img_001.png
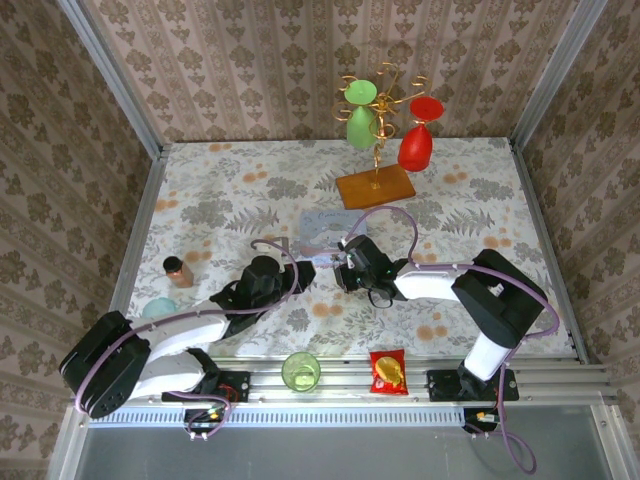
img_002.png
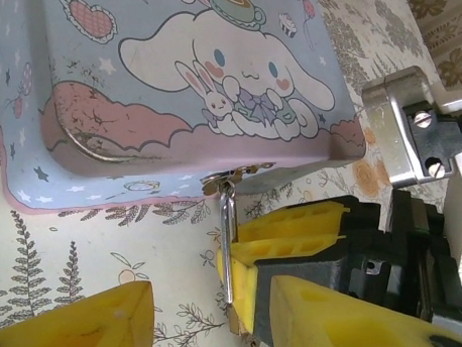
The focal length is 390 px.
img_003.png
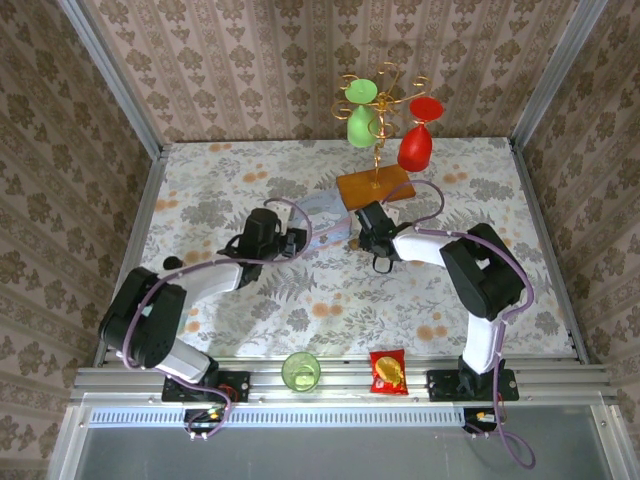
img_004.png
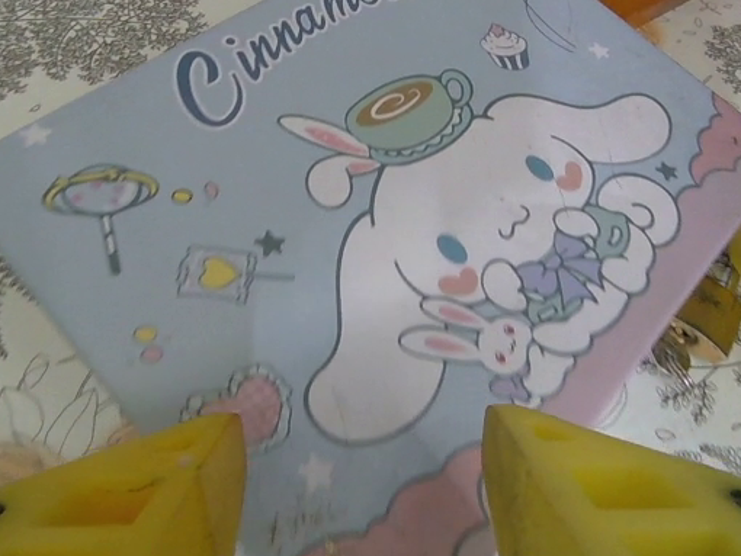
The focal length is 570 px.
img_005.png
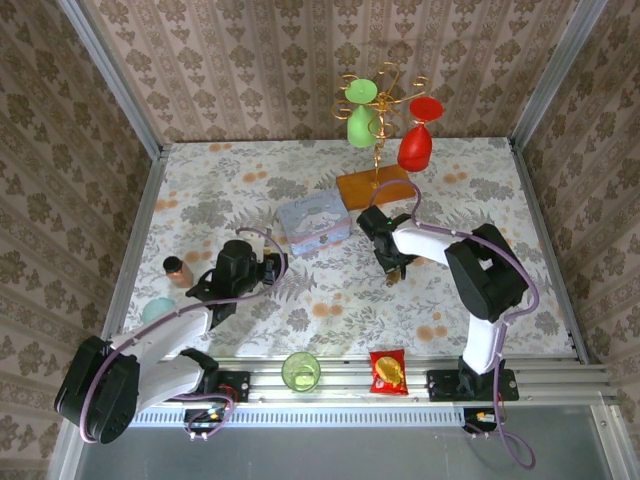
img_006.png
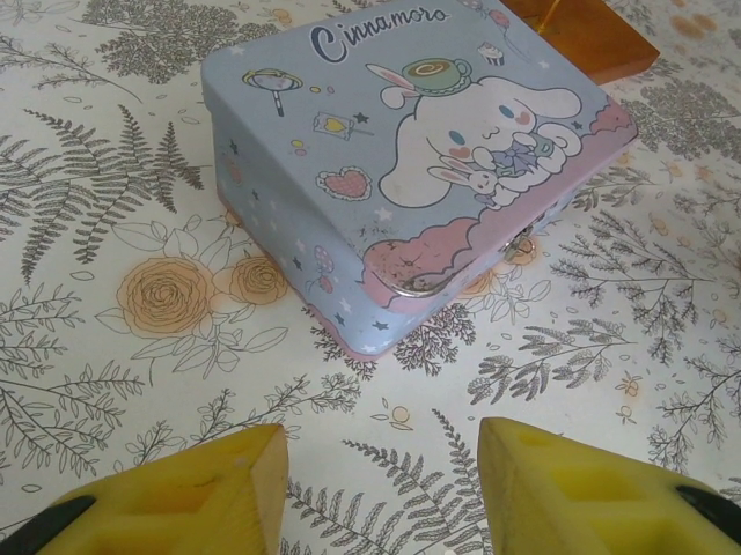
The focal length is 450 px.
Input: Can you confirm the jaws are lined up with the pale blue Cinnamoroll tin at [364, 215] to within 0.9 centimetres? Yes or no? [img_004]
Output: no
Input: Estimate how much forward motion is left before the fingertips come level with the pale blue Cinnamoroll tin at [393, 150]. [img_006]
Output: approximately 10.7 centimetres
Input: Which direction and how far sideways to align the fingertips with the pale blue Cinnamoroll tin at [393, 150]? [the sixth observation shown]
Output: 0.5 centimetres to the right
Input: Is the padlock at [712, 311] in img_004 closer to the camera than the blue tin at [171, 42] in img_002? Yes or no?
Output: no
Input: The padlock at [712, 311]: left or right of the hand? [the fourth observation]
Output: right
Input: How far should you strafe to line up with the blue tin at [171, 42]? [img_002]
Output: 1.5 centimetres to the left
